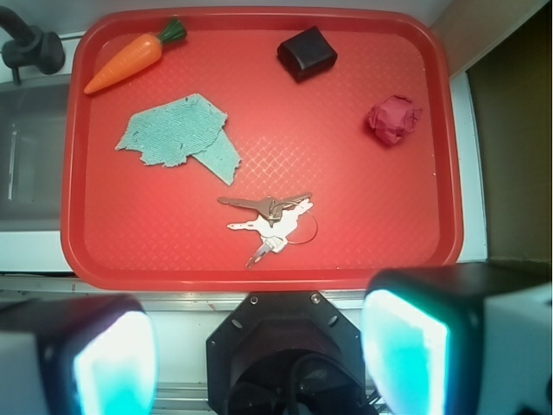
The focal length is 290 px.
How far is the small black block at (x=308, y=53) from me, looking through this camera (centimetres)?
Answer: 28.6cm
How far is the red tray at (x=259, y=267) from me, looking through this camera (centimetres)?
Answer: 28.8cm
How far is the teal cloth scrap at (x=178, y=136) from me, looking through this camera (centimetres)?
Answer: 28.8cm
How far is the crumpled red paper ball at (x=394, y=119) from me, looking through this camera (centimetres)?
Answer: 28.3cm
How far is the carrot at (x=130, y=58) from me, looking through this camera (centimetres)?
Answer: 28.0cm
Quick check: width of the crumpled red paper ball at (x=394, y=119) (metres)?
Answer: 0.049m
